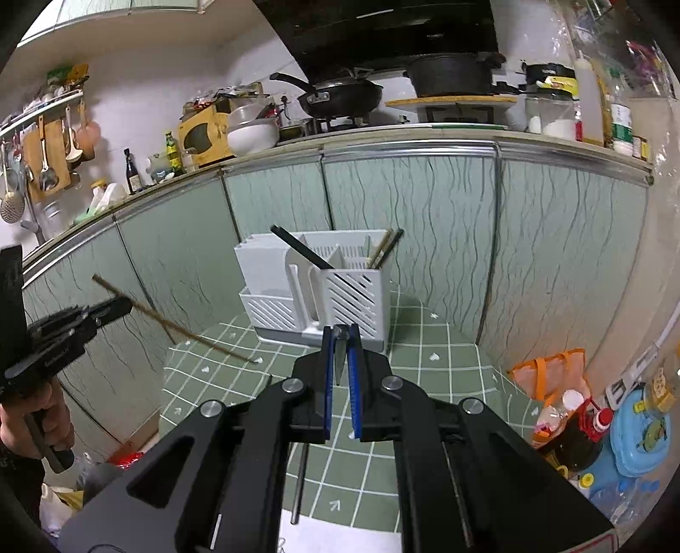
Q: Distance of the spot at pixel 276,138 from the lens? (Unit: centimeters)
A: 80.7 cm
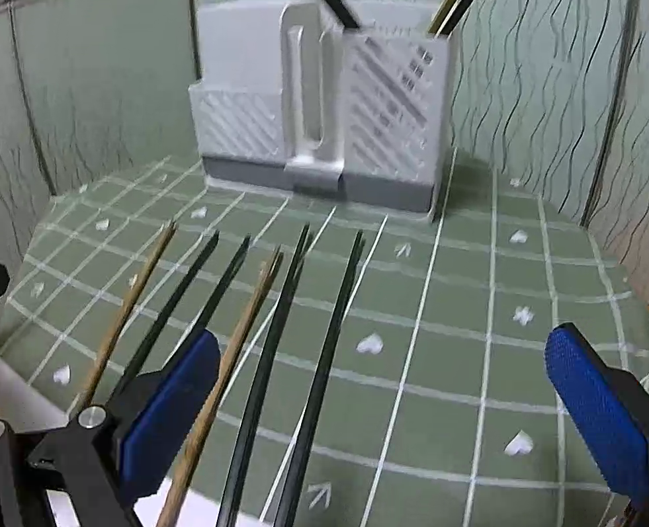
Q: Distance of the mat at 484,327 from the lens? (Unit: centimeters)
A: 25.6 cm
